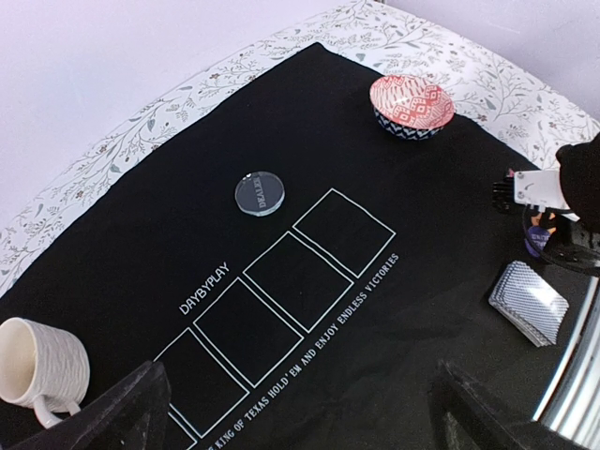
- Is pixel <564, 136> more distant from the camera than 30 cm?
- yes
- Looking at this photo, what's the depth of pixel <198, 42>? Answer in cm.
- 49.8 cm
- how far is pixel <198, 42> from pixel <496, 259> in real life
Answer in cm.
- 57.9 cm
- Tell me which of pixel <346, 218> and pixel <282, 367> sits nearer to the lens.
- pixel <282, 367>
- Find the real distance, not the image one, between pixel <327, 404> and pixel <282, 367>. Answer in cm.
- 5.6 cm
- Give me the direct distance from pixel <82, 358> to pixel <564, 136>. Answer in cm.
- 79.6 cm
